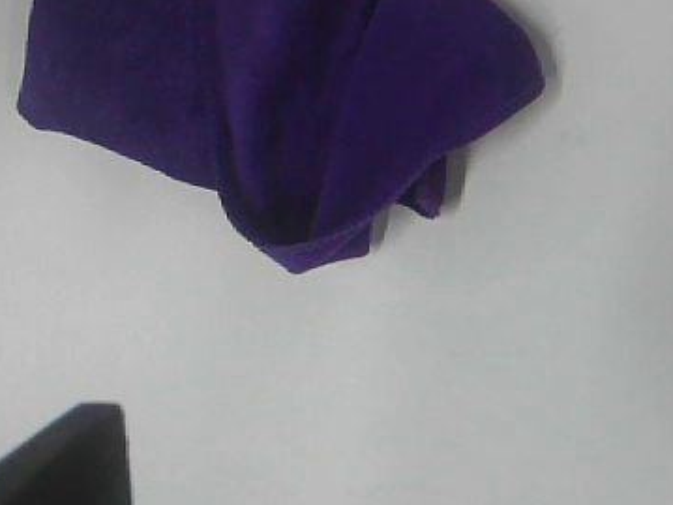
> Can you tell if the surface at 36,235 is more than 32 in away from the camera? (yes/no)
no
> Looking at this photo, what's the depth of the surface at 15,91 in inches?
~15.2 in
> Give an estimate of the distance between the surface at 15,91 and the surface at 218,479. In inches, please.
~6.8 in
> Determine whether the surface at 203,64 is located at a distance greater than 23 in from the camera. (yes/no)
no
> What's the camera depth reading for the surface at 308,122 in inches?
~13.8 in
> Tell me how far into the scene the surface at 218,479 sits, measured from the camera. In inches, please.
~14.4 in
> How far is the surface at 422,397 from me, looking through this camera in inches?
~13.7 in
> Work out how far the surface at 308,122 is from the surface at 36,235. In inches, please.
~4.7 in
